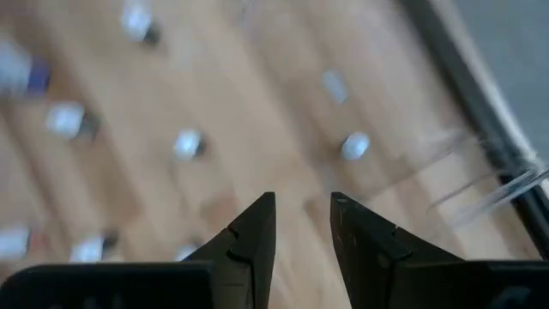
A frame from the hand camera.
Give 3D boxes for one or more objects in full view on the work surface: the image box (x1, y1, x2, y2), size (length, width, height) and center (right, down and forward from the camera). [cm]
- small silver metal cylinder: [46, 101, 99, 139]; [4.9, 3.1, 4.1]; [-19.7, -3.5, 25.3] cm

